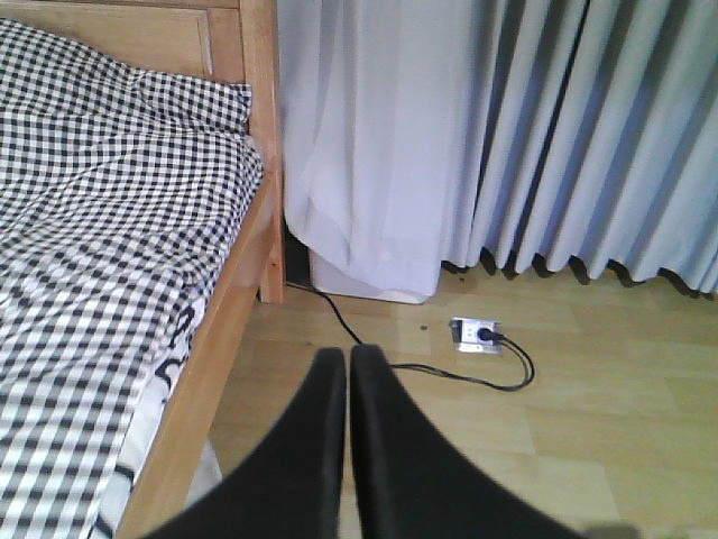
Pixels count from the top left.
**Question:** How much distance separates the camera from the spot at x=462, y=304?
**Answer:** Approx. 1.569 metres.

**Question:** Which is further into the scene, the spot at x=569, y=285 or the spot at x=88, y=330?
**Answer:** The spot at x=569, y=285.

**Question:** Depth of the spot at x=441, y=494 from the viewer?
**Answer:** Approx. 0.067 metres.

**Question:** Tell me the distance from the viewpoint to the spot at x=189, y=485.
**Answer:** Approx. 0.825 metres.

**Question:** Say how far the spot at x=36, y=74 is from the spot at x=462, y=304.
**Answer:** Approx. 1.153 metres.

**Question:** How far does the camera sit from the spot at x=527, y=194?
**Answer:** Approx. 1.525 metres.

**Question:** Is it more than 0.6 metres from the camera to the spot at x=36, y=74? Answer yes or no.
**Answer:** Yes.

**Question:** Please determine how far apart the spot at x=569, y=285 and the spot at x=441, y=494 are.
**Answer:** Approx. 1.719 metres.

